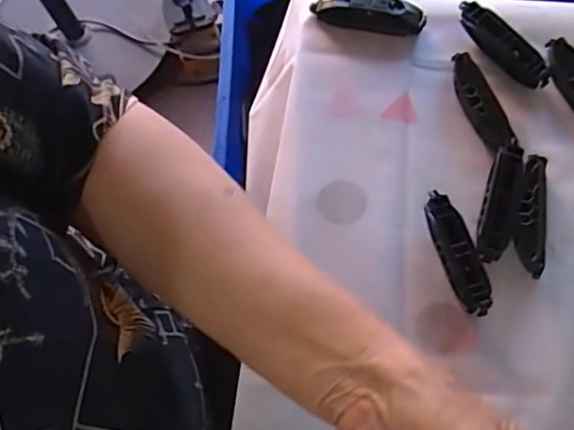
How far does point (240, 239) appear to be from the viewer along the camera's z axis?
0.30 m

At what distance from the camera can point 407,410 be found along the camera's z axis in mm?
242

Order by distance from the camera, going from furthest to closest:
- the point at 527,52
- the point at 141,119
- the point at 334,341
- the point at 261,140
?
the point at 261,140, the point at 527,52, the point at 141,119, the point at 334,341

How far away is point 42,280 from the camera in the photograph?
26.5 cm

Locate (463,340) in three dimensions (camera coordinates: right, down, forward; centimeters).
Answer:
(10.8, 7.7, 33.5)

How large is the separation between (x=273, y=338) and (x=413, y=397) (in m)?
0.08

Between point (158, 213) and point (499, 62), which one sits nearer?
point (158, 213)

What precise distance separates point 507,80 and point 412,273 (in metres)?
0.16

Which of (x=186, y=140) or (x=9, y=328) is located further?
(x=186, y=140)

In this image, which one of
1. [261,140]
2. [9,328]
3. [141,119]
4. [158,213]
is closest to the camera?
[9,328]

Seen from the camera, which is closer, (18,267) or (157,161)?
(18,267)

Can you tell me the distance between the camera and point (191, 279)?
0.980 ft

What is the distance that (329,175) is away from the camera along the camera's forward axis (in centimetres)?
38.2

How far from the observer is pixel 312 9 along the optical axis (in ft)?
1.42

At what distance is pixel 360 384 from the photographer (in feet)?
0.86

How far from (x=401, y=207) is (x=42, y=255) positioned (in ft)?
0.70

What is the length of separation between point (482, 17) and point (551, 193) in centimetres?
13.4

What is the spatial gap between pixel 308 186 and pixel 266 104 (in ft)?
0.34

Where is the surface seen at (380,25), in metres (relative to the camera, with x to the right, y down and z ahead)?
(0.069, -0.134, 0.416)

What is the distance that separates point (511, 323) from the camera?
0.33 m

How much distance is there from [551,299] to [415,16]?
22.0cm

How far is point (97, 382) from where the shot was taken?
0.959ft

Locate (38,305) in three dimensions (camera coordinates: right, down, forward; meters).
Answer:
(-0.107, 0.041, 0.261)
